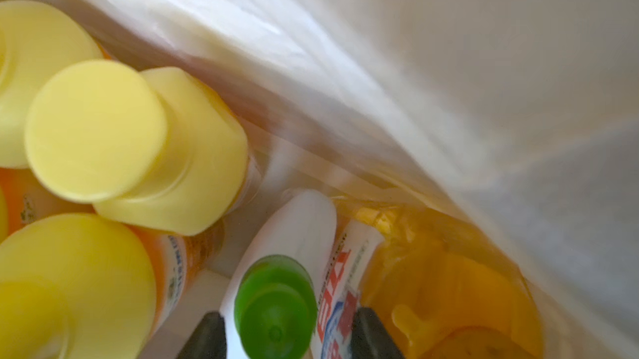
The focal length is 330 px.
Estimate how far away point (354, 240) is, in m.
0.148
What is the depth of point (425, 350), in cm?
10.2
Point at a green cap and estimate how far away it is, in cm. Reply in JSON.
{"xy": [274, 308], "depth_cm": 10.2}
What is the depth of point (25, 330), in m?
0.073
